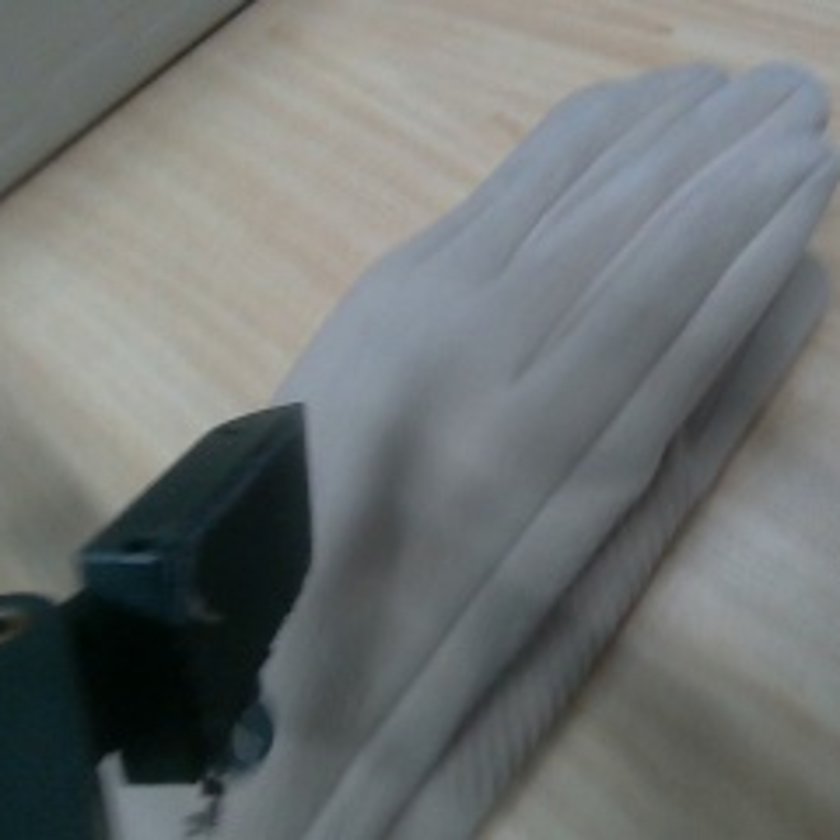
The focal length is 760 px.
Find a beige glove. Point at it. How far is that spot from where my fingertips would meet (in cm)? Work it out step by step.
Where the fingertips would meet: pixel (566, 463), depth ~ 11.2 cm
Beige glove: pixel (537, 376), depth ~ 14.3 cm
Ahead = object depth - fingertip depth = 14.3 - 11.2 = 3.1 cm
Right of the fingertips ~ -0.3 cm
Down from the fingertips ~ -1.5 cm
Distance = sqrt(ahead**2 + right**2 + down**2) = sqrt(3.1**2 + (-0.3)**2 + (-1.5)**2) = 3.5 cm
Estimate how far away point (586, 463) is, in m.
0.140
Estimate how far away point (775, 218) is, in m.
0.144
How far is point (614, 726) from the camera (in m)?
0.139
